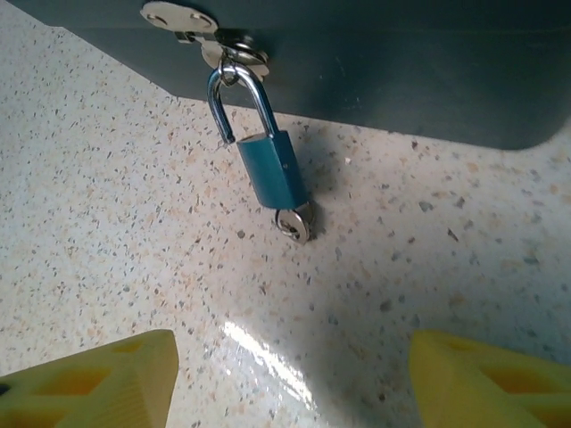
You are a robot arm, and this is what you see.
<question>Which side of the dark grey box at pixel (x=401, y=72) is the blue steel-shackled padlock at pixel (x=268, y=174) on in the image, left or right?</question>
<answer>left</answer>
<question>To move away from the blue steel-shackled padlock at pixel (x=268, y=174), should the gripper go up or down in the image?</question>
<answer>down</answer>
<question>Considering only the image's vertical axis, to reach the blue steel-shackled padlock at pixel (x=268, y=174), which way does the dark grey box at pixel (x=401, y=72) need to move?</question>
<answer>down</answer>
